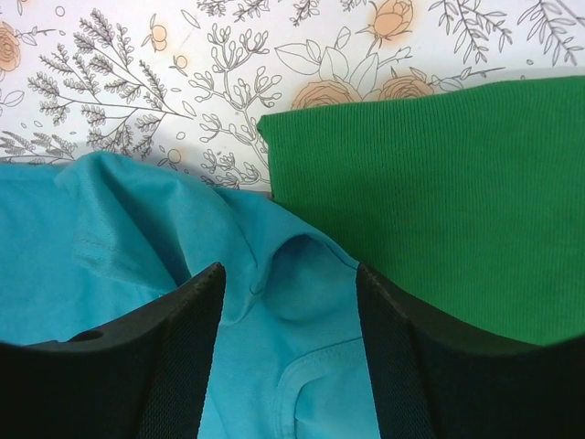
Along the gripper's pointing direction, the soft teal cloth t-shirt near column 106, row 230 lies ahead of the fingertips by 4 cm.
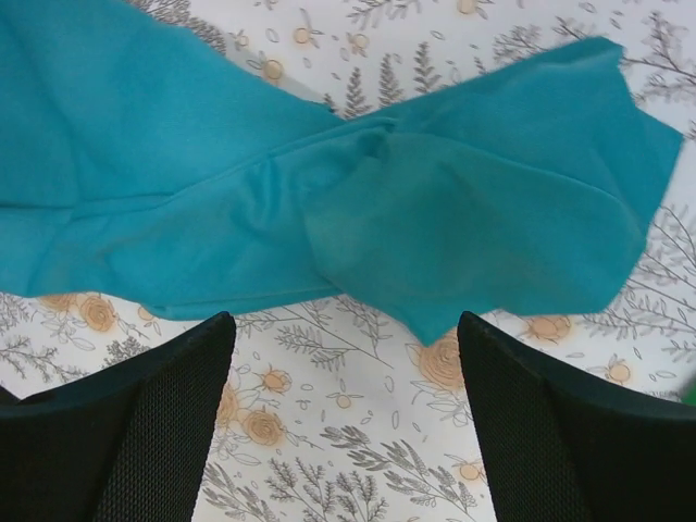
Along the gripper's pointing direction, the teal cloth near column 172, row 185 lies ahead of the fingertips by 10 cm.
